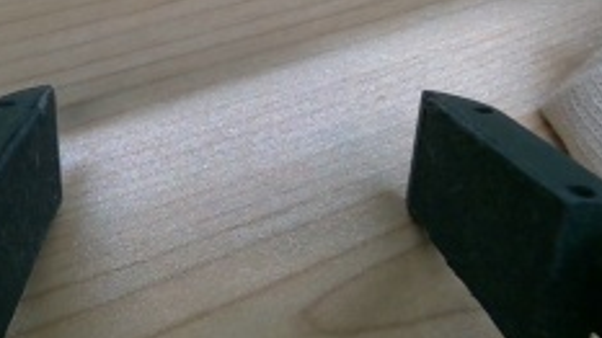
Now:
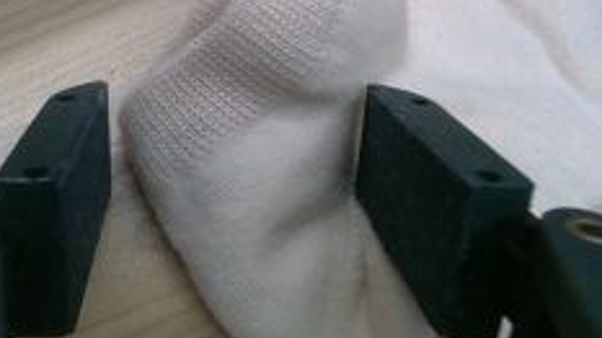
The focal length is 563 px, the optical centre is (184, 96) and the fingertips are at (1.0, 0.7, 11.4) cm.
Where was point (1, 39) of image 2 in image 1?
[423, 9]
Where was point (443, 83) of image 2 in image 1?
out of view
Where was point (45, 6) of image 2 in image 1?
out of view
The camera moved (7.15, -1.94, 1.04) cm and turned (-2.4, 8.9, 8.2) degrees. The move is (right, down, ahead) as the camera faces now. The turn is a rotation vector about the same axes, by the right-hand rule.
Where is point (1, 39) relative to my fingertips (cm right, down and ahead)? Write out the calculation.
Same point in image 1: (423, 9)
Lens distortion: small
Corrected for the turn = (423, 9) rotated by (2.4, -8.9, -8.2) degrees = (312, -36)
Shift in x = 312 - 1 = 311 px
Pixels from centre = 312 - 184 = 128 px
Depth = (focal length * move right - pixels from centre * move ahead) / shift = (563 * 7.15 - 128 * 1.04) / 311 = (4025.45 - 133.12) / 311 = 3892.33 / 311 = 12.5 cm
Right of the camera = (x - centre x) * depth / focal length = (1 - 184) * 12.5 / 563 = -4.1 cm
Down from the camera = (y - centre y) * depth / focal length = (39 - 96) * 12.5 / 563 = -1.3 cm
Offset = (right, down, depth) - fingertips = (-4.1, -1.3, 12.5) - (1.0, 0.7, 11.4) = (-5.1, -2.0, 1.1) cm
Is that point where the fingertips would close? no
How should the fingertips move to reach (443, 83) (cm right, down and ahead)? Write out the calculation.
Same point in image 1: out of view, so can't triangulate
Depth by eye ≈ 11.5 cm
Right of the camera = (x - centre x) * depth / focal length = (443 - 184) * 11.5 / 563 = 5.3 cm
Down from the camera = (y - centre y) * depth / focal length = (83 - 96) * 11.5 / 563 = -0.3 cm
Offset = (right, down, depth) - fingertips = (5.3, -0.3, 11.5) - (1.0, 0.7, 11.4) = (4.3, -1.0, 0.1) cm
Is that point where the fingertips would close? maybe
